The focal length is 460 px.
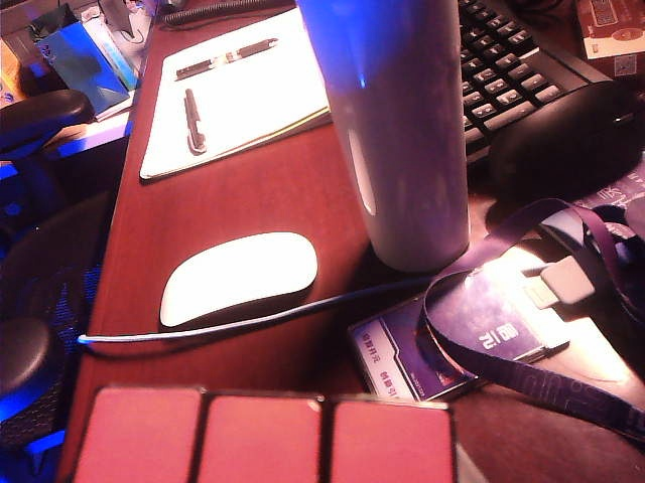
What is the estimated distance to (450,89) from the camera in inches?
8.26

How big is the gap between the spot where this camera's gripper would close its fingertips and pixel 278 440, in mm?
28

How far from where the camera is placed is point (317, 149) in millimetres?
415

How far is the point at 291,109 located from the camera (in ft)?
1.507

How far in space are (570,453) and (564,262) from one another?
0.100m

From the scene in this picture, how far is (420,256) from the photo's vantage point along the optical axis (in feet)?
0.904

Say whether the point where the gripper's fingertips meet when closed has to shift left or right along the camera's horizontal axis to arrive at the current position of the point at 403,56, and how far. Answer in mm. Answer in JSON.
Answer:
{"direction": "right", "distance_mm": 40}

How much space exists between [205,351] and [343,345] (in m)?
0.091

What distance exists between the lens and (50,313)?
34.83 inches

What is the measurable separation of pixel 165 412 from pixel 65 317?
3.079 ft

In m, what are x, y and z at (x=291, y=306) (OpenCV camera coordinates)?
(-0.024, 0.043, 0.298)

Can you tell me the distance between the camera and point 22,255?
0.888m

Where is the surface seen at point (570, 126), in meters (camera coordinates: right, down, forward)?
(0.145, -0.068, 0.275)

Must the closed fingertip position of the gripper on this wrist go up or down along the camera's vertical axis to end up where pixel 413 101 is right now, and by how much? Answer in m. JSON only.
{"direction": "up", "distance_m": 0.099}

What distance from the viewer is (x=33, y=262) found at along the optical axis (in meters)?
0.883

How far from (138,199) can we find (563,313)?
14.54 inches

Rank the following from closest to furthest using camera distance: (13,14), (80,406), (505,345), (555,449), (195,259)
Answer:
1. (555,449)
2. (505,345)
3. (80,406)
4. (195,259)
5. (13,14)

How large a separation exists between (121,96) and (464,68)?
0.792 metres

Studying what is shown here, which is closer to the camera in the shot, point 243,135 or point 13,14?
point 243,135

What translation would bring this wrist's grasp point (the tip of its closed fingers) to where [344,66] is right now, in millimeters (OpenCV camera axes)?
(16, -111, 99)

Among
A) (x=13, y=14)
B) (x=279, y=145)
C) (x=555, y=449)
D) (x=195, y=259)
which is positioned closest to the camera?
(x=555, y=449)

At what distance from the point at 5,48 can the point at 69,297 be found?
0.550m

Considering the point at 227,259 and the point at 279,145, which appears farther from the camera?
the point at 279,145

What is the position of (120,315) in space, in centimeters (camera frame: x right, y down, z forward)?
(-15.2, 5.5, 33.7)

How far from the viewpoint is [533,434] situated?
0.210m

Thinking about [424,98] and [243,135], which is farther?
[243,135]

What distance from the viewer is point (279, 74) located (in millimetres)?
519
